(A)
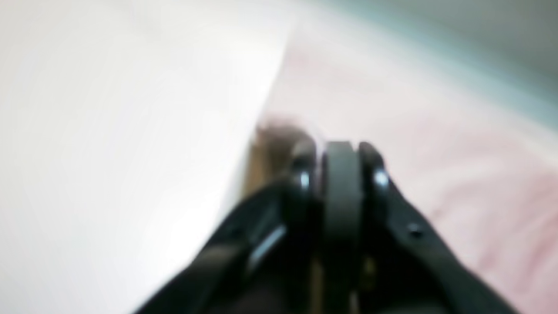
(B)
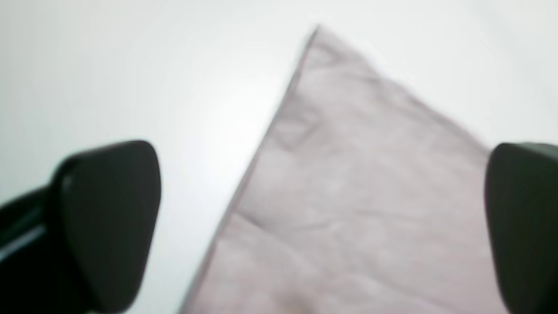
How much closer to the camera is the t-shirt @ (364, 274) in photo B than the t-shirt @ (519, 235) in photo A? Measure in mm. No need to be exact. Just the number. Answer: 221
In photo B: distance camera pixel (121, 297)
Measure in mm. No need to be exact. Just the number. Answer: 84
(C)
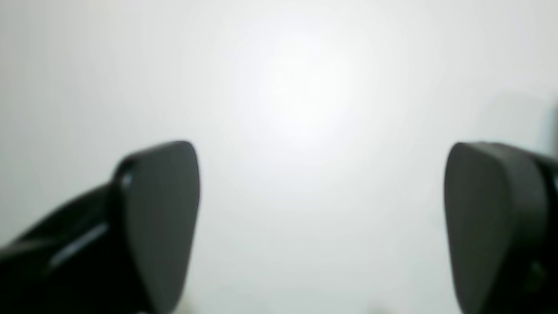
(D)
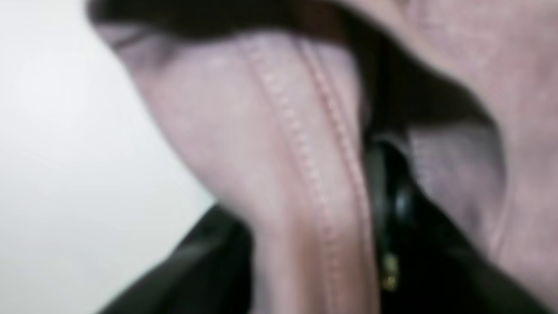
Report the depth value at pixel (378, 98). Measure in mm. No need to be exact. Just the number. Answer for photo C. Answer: 196
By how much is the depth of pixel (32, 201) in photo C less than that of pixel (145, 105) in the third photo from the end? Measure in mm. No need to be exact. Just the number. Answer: 38
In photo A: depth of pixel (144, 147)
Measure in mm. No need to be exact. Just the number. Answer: 384
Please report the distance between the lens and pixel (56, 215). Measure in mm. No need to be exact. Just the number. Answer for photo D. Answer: 104
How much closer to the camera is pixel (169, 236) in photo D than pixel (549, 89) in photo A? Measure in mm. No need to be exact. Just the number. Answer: 532
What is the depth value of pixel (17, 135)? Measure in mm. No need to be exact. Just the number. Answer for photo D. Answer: 104
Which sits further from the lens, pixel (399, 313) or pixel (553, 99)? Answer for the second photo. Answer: pixel (553, 99)
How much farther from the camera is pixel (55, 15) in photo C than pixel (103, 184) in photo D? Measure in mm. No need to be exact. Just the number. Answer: 107
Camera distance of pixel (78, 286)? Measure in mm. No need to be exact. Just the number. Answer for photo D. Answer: 103
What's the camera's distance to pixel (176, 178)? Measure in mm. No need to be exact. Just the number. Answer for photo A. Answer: 369
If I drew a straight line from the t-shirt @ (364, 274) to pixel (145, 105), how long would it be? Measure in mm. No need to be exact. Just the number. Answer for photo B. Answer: 137
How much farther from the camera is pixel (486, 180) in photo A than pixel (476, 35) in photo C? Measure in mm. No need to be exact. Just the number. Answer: 258
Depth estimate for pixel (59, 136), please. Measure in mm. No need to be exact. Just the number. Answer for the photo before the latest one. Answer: 189
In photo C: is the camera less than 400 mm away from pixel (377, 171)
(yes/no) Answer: yes
